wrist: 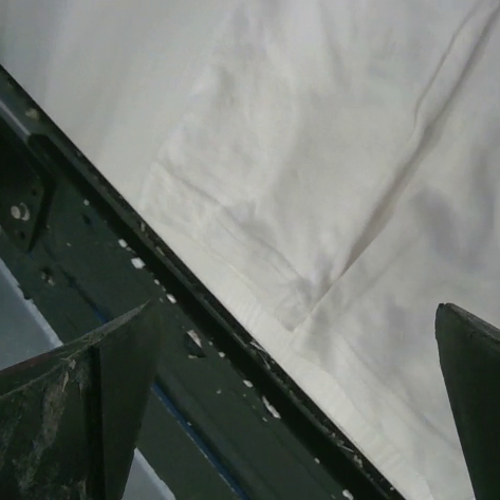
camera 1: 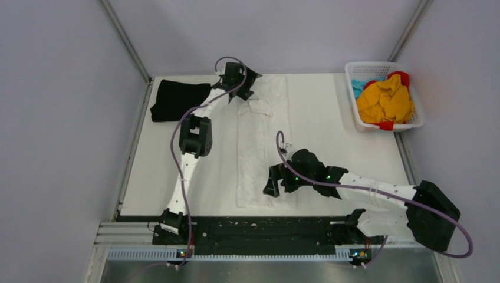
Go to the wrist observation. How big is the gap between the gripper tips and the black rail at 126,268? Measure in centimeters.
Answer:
The fingertips are 19.0 cm from the black rail at 126,268.
